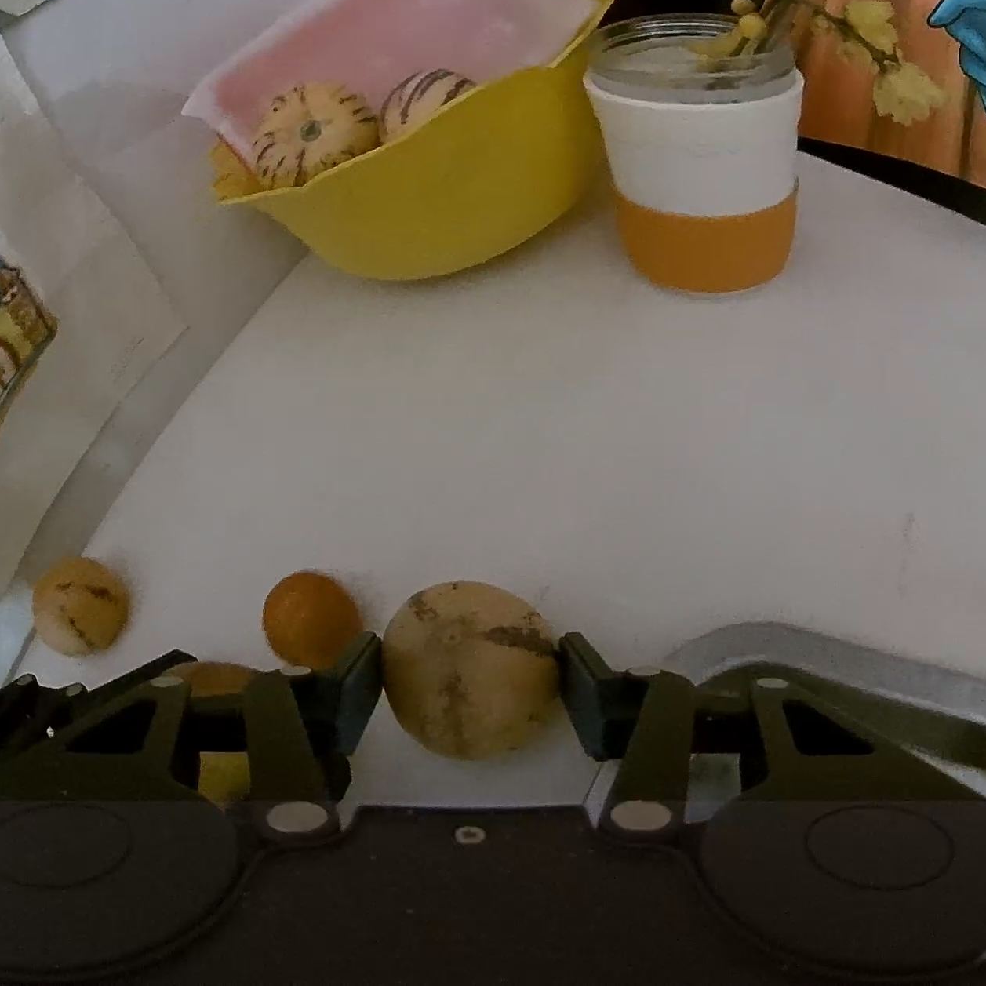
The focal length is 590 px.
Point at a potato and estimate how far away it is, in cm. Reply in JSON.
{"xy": [470, 672], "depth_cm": 12.0}
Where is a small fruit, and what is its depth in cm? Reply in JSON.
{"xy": [78, 598], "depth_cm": 20.8}
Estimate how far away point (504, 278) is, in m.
0.265
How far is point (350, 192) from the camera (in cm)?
19.5
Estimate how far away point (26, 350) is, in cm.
20.8
